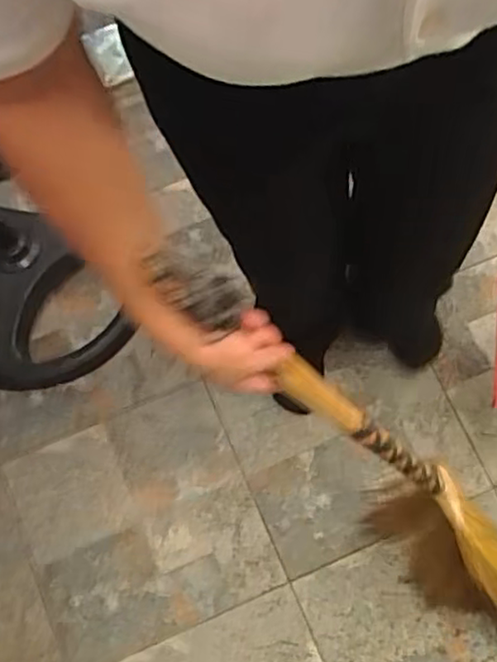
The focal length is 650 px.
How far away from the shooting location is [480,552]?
906mm

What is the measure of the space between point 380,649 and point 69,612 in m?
0.552

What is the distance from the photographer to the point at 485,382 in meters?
1.188

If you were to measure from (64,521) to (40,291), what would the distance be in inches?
17.55

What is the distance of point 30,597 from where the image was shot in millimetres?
1131

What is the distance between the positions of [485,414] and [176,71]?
85.5 cm

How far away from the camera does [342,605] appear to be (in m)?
1.073

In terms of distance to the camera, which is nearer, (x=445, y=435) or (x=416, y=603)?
(x=416, y=603)

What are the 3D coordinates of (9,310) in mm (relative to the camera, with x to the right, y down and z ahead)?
(-447, -30, 1284)

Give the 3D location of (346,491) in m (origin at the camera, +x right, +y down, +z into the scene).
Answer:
(0.179, 0.294, 1.135)

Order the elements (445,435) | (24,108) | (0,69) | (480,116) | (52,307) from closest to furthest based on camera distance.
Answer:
(0,69) → (24,108) → (480,116) → (445,435) → (52,307)

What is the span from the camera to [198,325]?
1.614 ft

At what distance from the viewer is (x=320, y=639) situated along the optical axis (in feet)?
3.473

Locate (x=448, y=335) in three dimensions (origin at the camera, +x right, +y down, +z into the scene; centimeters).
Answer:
(38.8, 1.3, 122.6)

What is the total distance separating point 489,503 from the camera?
1116mm

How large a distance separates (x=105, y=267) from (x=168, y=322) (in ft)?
0.190

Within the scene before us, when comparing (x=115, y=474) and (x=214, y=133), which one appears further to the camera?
(x=115, y=474)

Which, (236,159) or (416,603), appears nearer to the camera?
(236,159)

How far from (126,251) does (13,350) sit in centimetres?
87.5

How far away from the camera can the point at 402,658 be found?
1034mm

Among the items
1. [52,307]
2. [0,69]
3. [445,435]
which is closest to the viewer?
[0,69]

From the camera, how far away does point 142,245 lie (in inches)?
18.38

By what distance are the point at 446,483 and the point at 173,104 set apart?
2.058 feet
